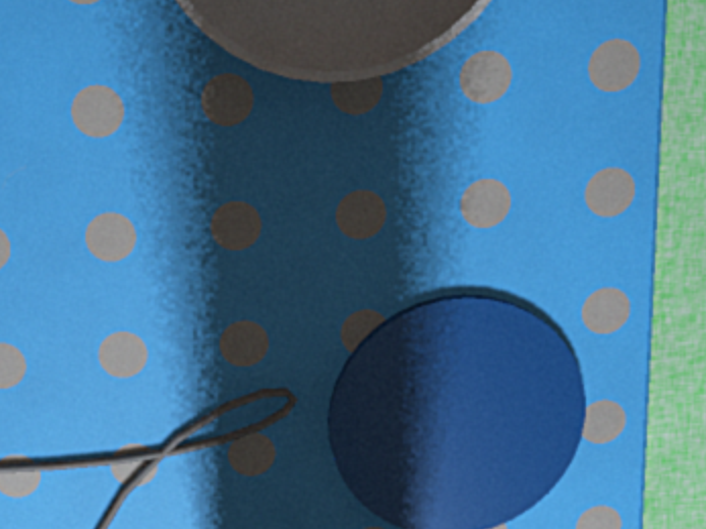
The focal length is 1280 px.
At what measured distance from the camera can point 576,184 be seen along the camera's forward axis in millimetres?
424

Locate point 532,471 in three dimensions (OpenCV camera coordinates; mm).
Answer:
(61, 71, 446)

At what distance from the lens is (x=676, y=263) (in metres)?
1.105

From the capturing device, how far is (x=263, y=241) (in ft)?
1.349

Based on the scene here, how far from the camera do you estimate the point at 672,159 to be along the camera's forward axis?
1079 mm

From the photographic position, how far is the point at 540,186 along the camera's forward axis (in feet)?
1.384

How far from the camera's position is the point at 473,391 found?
434 mm

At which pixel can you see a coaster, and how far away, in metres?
(456, 416), 0.435 metres

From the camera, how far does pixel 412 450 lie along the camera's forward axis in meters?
0.436

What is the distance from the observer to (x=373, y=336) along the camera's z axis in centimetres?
42.2
